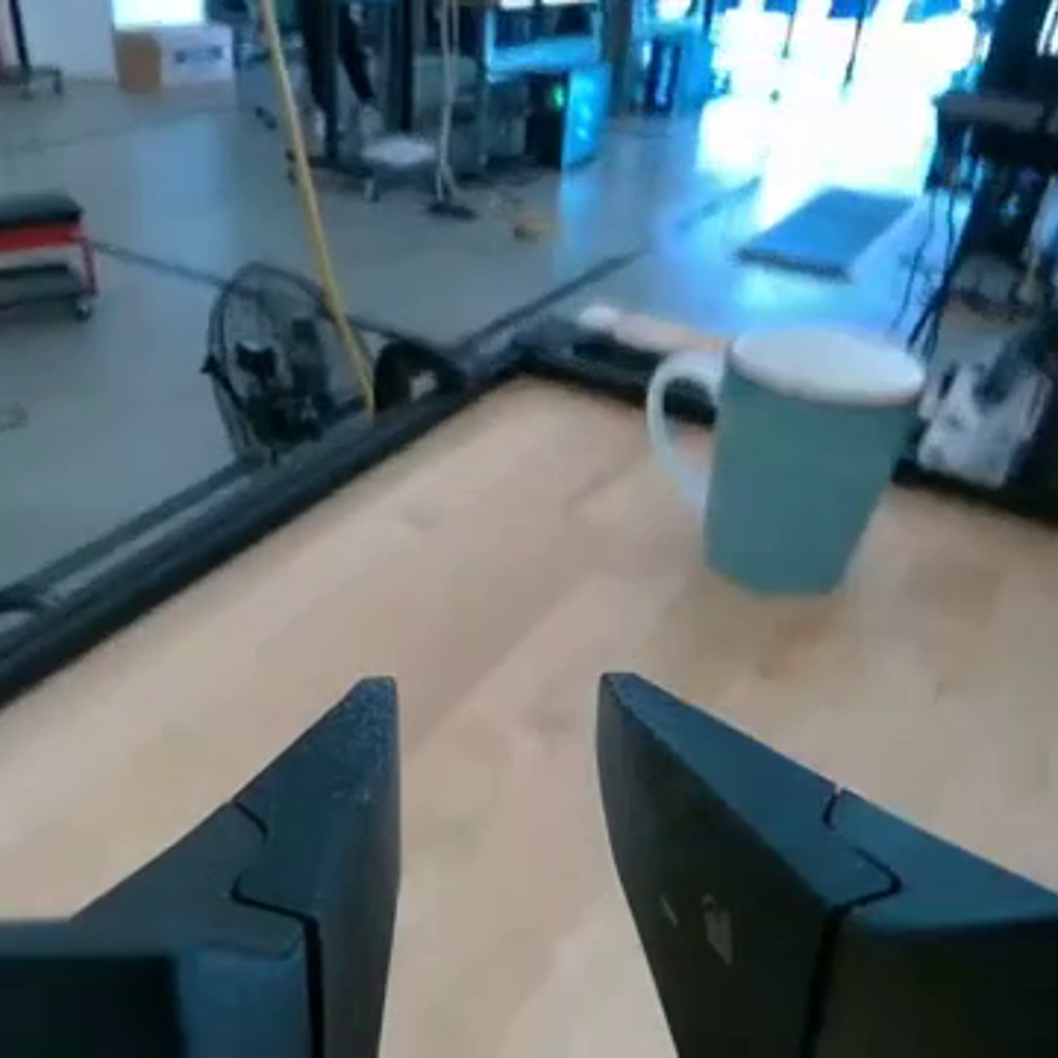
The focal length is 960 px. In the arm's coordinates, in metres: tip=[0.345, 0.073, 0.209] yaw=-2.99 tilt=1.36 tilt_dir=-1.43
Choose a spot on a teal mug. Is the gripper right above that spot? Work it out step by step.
Teal mug: at (812, 392)
Going straight down, the gripper lands: below the picture
Gap right in the picture ~ 0.182 m
Gap up in the picture ~ 0.326 m
Picture right, in the arm's axes = (cos(yaw), sin(yaw)) = (cos(-2.99), sin(-2.99)) = (-0.989, -0.151)
Picture up, in the arm's axes = (-sin(yaw), cos(yaw)) = (0.151, -0.989)
Move = gap right * picture right + gap up * picture up = 0.182 * (-0.989, -0.151) + 0.326 * (0.151, -0.989) = (-0.131, -0.350) m
New position = tip + move = (0.345, 0.073) + (-0.131, -0.350) = (0.214, -0.277) m
Length of the move = sqrt((-0.131)**2 + (-0.350)**2) = 0.374 m
Lined up (within 0.02 m)? 0.374 >= 0.02, so no
